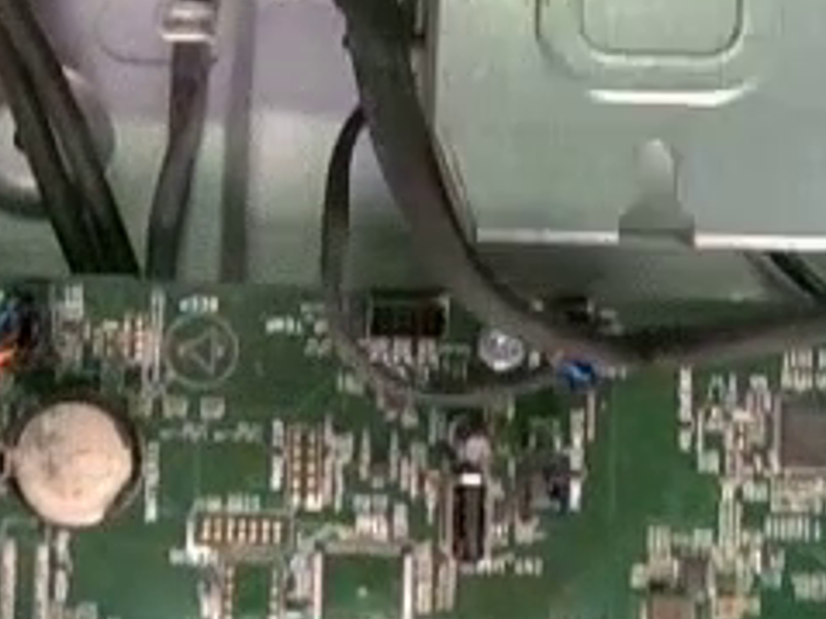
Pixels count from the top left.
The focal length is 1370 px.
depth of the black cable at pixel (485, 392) The black cable at pixel (485, 392) sits 22.8 centimeters from the camera.
